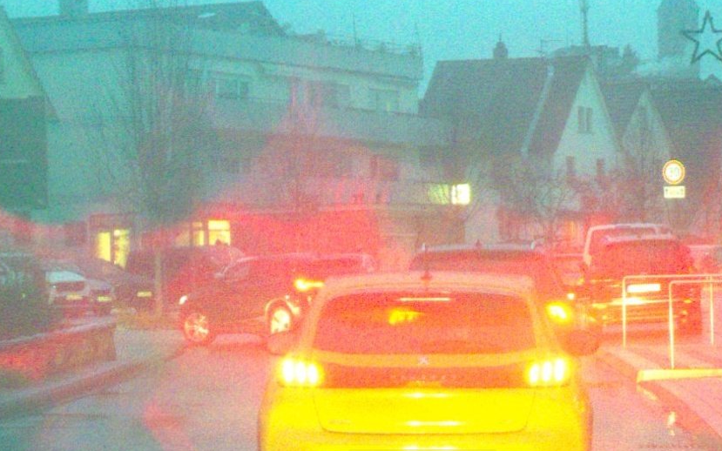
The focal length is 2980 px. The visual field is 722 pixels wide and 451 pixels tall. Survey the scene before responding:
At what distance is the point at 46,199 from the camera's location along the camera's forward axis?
155ft

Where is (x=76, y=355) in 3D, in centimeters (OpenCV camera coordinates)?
(-355, 162, 3726)

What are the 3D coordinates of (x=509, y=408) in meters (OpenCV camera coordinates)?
(0.73, 0.89, 14.60)

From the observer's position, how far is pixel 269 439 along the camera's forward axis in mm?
14527

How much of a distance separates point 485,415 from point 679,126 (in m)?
63.2

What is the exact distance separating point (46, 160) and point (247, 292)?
3309 centimetres

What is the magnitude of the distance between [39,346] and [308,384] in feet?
64.7

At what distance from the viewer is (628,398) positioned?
47.3 feet

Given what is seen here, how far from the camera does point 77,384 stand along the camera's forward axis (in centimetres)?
3368

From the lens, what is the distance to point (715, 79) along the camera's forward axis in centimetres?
7708

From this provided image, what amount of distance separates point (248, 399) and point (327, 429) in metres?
0.42

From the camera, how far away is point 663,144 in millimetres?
77344

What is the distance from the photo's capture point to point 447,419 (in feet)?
47.8

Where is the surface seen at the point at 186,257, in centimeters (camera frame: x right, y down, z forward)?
(-373, 68, 6393)

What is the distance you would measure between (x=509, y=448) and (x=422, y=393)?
1.63 feet

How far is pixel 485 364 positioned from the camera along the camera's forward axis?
47.9ft

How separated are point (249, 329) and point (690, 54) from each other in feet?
208

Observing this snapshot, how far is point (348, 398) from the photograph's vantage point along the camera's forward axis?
47.9ft
